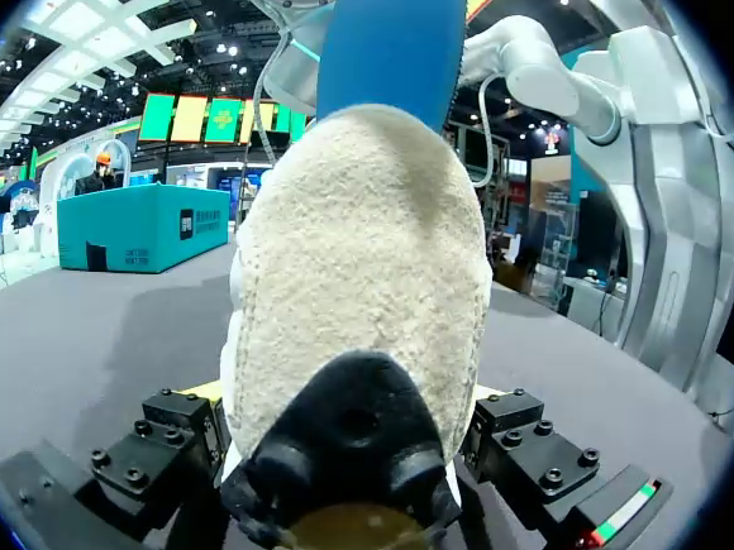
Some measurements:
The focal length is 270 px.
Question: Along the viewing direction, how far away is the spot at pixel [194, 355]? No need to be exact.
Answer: Around 6 inches.

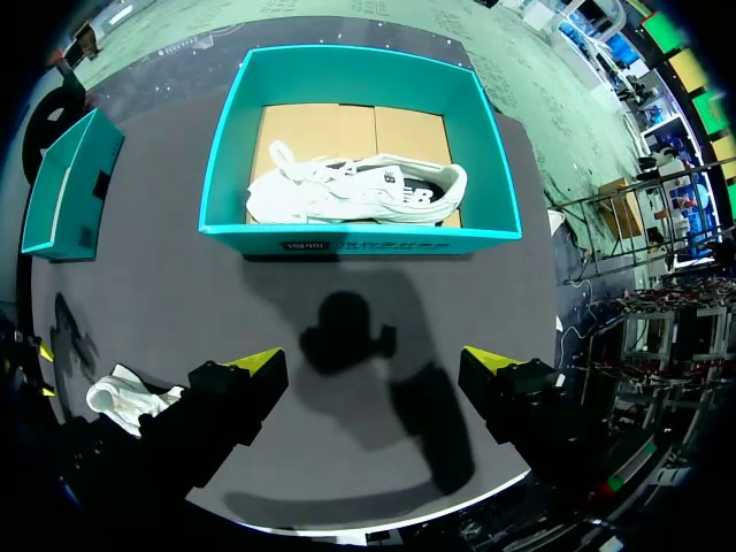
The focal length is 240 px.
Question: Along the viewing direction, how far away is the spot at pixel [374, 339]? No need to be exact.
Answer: Around 14 inches.

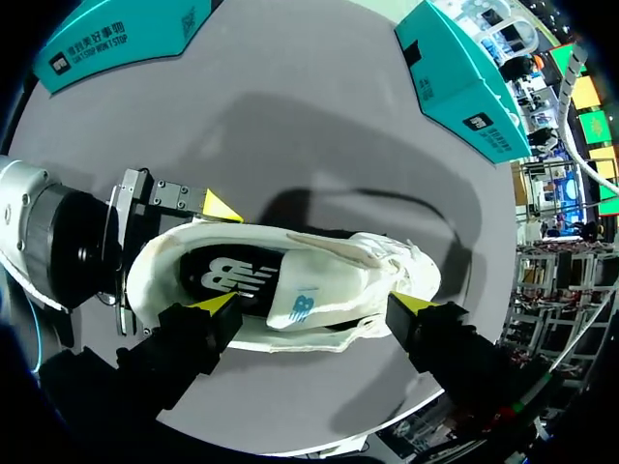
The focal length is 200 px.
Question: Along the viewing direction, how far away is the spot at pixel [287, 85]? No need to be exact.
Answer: Around 8 inches.

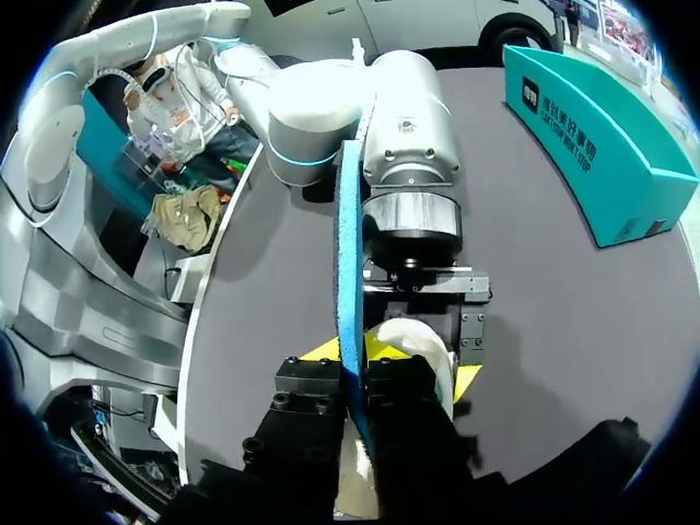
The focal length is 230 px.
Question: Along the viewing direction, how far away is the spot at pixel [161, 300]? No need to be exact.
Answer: Around 21 inches.

